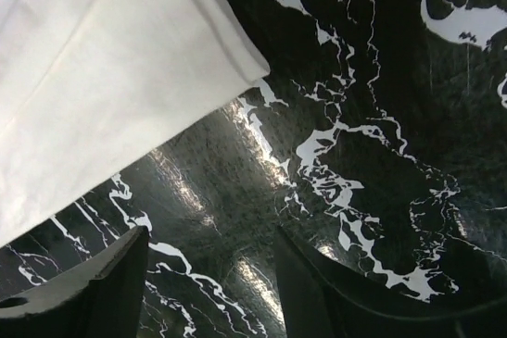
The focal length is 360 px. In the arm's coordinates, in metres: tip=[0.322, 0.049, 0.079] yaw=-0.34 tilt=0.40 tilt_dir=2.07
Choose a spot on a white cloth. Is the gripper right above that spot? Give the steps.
White cloth: at (69, 67)
Where the gripper would land: (248, 153)
Offset right in the picture ≈ -0.102 m
Offset up in the picture ≈ 0.042 m
Picture right, in the arm's axes = (cos(yaw), sin(yaw)) = (cos(-0.34), sin(-0.34)) = (0.943, -0.333)
Picture up, in the arm's axes = (-sin(yaw), cos(yaw)) = (0.333, 0.943)
Move = offset right × picture right + offset up × picture up = -0.102 × (0.943, -0.333) + 0.042 × (0.333, 0.943) = (-0.082, 0.074) m
Goal = tip + move = (0.322, 0.049) + (-0.082, 0.074) = (0.240, 0.123) m
Length of the move = √((-0.082)² + 0.074²) = 0.110 m
Lined up (within 0.02 m)? 0.110 ≥ 0.02, so no
